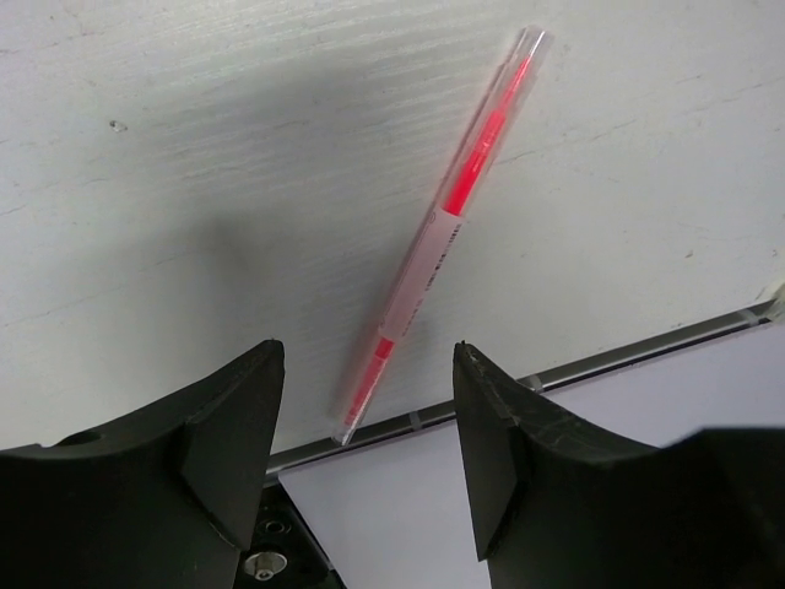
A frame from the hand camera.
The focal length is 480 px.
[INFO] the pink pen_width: 0.011 m
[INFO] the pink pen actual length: 0.156 m
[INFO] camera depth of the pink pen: 0.135 m
